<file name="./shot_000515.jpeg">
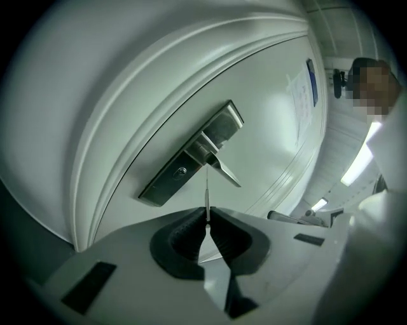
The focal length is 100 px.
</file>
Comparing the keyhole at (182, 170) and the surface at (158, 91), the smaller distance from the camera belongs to the surface at (158, 91).
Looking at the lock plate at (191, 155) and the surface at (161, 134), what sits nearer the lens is the surface at (161, 134).
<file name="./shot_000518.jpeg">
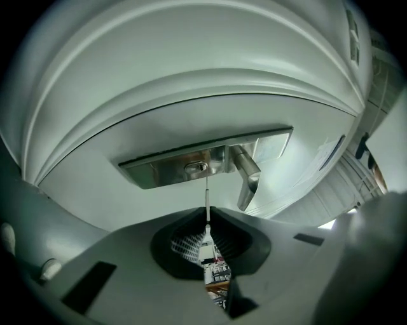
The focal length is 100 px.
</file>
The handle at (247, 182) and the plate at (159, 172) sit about 0.132 m from each other.
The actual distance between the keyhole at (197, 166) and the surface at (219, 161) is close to 0.035 m.
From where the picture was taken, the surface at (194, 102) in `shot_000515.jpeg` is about 0.172 m away.
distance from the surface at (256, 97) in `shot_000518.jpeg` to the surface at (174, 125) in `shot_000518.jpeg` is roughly 0.112 m
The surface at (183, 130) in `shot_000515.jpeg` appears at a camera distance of 0.189 m.
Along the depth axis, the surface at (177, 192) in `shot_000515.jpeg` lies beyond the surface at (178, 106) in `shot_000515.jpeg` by 0.088 m.
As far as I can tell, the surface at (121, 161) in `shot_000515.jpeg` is 0.161 m from the camera.
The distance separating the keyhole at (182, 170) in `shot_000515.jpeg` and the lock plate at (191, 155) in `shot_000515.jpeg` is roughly 0.042 m.
